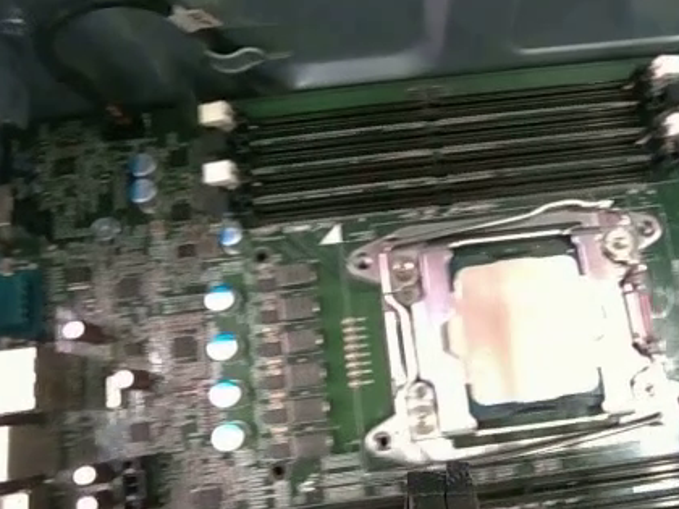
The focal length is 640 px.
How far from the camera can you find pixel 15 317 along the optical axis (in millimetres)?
205

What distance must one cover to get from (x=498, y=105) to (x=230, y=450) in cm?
13.9

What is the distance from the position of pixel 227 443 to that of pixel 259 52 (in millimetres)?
119

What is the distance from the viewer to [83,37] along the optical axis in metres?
0.18

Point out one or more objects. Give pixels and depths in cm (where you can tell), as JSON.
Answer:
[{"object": "thin wire lever", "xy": [535, 212]}, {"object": "cpu cover", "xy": [414, 336], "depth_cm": 19.7}]

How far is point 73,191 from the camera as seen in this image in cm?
22.1

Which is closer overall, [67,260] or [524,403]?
[524,403]

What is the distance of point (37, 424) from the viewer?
0.19 metres

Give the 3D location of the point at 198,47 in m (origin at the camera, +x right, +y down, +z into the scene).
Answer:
(-0.042, -0.062, 0.197)

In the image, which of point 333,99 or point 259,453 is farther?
point 333,99

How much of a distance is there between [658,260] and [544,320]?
0.05m

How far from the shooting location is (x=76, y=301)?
0.696 feet

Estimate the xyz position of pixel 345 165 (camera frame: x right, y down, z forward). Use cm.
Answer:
(0.2, -2.9, 21.3)

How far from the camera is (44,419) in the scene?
19.3 cm

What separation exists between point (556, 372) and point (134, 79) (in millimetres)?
160

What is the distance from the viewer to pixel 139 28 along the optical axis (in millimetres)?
183

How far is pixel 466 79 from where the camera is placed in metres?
0.22
